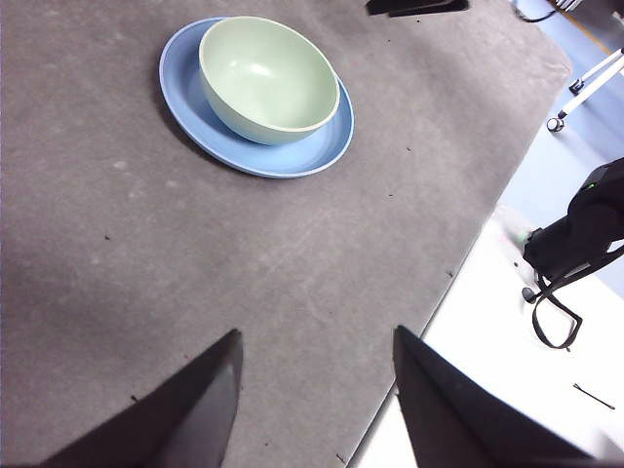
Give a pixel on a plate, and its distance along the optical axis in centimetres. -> 322,146, 46.9 cm
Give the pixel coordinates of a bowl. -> 268,77
